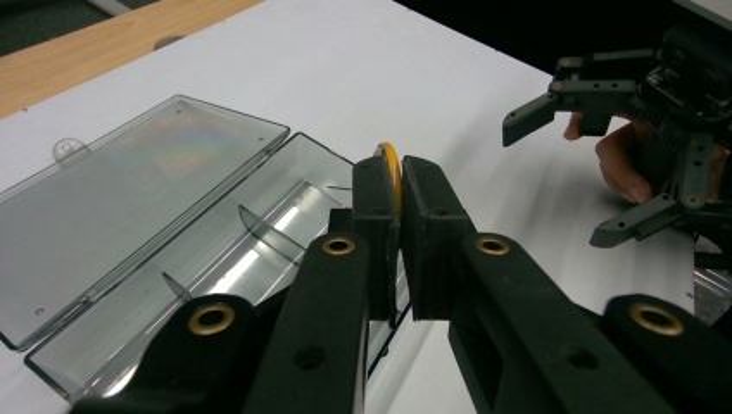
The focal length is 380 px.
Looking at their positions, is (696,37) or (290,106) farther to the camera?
(290,106)

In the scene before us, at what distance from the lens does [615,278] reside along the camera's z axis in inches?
11.32

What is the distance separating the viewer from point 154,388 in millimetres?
49

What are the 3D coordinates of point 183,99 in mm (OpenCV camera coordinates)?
(-155, -92, 317)

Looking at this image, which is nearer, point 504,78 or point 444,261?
point 444,261

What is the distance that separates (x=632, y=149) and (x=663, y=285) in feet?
0.361

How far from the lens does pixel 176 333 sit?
5.9 cm

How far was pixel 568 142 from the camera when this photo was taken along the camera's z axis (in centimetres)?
37.9

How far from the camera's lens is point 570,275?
282 millimetres

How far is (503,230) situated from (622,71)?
0.133m

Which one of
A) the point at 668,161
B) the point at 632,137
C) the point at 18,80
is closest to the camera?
the point at 668,161

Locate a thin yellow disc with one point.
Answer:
(391, 164)

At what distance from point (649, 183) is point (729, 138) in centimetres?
7.0

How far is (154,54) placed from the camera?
34.4 cm

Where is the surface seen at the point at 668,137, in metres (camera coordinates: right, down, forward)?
(0.179, -0.041, 0.219)

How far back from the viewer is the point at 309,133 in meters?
0.322

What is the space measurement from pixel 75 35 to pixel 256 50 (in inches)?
7.04

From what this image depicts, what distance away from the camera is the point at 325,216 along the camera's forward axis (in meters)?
0.273
